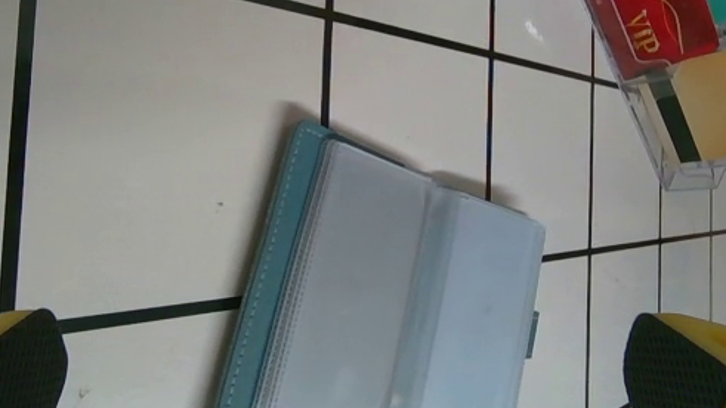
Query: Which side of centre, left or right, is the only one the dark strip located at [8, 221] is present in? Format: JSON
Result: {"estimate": "left"}
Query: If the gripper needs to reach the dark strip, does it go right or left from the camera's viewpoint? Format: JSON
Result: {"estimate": "left"}
